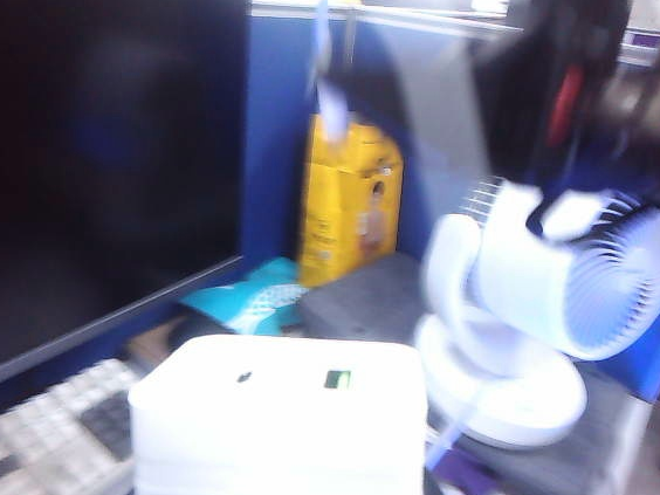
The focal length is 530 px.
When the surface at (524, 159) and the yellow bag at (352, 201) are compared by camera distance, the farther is the yellow bag at (352, 201).
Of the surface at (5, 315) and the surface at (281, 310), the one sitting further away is the surface at (281, 310).
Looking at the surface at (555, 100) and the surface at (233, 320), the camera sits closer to the surface at (555, 100).
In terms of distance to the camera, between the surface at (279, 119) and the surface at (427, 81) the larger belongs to the surface at (279, 119).
